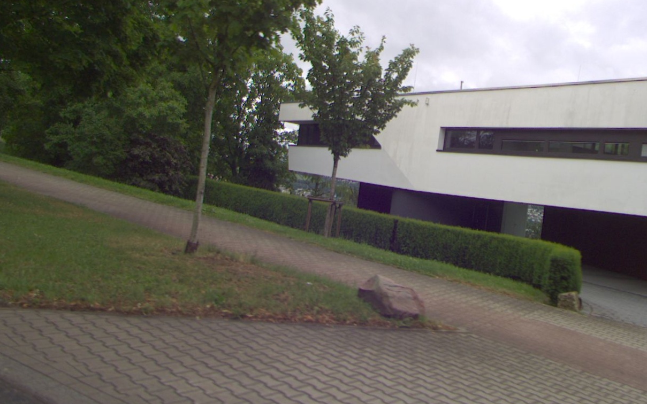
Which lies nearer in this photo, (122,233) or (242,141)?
(122,233)

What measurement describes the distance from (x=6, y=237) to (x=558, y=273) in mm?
7926

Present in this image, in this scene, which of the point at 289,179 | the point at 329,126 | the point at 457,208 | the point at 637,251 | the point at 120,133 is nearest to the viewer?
the point at 329,126

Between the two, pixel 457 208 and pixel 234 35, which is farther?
pixel 457 208

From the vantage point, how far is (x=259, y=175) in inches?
1685

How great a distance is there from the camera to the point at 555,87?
18878 millimetres

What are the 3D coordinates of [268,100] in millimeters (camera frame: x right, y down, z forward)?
(-4120, -7603, 41095)

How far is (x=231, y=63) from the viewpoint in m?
7.13

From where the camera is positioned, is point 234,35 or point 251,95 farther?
point 251,95

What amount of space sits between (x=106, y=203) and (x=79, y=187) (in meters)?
3.41

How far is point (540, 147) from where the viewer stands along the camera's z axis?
71.8ft

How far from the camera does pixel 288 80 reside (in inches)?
1678

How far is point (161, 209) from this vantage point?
14.1 m

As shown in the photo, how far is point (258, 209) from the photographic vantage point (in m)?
26.0

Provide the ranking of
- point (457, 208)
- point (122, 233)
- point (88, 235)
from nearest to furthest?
point (88, 235), point (122, 233), point (457, 208)

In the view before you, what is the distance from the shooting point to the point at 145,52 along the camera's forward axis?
12.3 metres

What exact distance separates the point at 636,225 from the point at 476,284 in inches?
610

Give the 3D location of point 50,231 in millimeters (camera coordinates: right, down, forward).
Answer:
(-3657, 375, 7583)

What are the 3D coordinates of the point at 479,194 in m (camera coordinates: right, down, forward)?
(6.53, -0.27, 21.54)

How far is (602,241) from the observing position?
22.7 meters

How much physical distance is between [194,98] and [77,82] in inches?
1037

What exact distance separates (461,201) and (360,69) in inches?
542

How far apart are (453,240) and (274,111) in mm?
29636
